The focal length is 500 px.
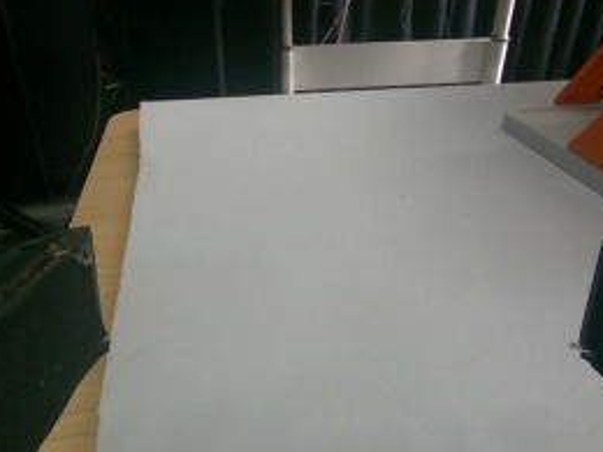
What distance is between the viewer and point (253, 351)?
18.0 cm

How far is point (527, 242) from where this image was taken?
0.241 metres

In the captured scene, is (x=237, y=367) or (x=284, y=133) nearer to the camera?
(x=237, y=367)

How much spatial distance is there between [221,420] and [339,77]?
1.986m

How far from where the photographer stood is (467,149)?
0.341 metres

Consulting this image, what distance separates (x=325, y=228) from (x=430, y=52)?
1.973 metres

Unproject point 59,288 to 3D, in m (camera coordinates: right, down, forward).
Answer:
(-0.037, 0.010, 0.076)

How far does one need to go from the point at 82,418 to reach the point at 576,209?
0.254 metres

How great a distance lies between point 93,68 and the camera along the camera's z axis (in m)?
1.406

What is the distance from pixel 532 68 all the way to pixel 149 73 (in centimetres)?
159.5

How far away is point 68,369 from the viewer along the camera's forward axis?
7.9 cm

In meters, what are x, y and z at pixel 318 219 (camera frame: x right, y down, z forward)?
(0.009, -0.004, 0.259)

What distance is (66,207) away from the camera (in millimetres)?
1558

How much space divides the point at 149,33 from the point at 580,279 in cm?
168.1

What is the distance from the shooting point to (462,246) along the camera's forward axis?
0.782ft

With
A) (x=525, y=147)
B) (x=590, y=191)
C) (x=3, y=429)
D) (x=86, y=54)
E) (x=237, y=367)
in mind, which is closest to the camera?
(x=3, y=429)

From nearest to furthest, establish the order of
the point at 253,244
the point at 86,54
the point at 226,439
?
the point at 226,439
the point at 253,244
the point at 86,54

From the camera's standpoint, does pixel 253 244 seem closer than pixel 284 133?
Yes

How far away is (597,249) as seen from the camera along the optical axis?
23.6 cm

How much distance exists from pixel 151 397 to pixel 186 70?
1678 mm

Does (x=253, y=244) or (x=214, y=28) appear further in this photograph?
(x=214, y=28)

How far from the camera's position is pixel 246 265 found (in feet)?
0.736

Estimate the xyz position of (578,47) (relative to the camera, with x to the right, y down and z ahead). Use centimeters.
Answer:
(123.8, -79.8, 225.9)
